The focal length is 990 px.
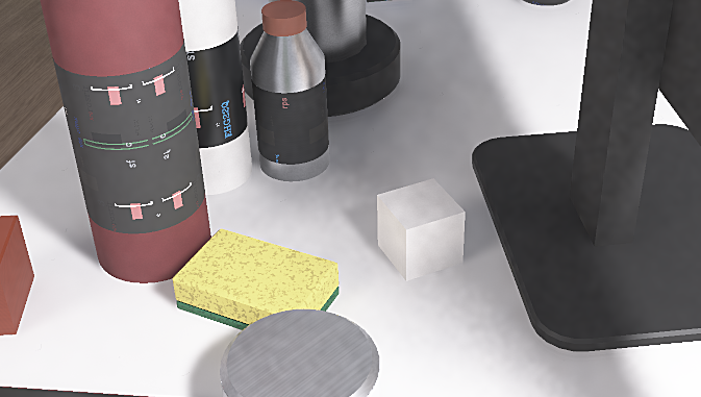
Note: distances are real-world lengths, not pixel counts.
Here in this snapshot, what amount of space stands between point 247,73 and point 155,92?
245 mm

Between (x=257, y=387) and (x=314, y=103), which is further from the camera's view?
(x=314, y=103)

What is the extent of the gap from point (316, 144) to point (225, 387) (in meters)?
0.24

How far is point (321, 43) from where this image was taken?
2.565ft

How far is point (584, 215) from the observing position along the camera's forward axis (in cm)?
64.9

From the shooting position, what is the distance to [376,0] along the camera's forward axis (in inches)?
38.00

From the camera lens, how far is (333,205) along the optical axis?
0.70 meters

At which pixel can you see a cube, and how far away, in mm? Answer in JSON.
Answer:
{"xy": [420, 228], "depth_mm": 609}

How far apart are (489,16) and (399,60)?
155mm

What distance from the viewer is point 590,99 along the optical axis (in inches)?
24.28

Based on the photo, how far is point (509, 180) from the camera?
2.286ft

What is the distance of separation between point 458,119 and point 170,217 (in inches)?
10.71

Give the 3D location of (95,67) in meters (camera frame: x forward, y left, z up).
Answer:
(0.543, 0.140, 0.072)

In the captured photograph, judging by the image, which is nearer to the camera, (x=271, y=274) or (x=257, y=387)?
(x=257, y=387)

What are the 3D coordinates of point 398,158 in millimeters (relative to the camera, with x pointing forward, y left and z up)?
(742, -36, 29)

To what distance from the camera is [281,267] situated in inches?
23.76

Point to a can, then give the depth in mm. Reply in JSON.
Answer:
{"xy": [301, 373], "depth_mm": 518}

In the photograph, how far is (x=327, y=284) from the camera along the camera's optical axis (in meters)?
0.60

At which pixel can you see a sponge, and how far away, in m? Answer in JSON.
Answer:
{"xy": [252, 280], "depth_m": 0.594}
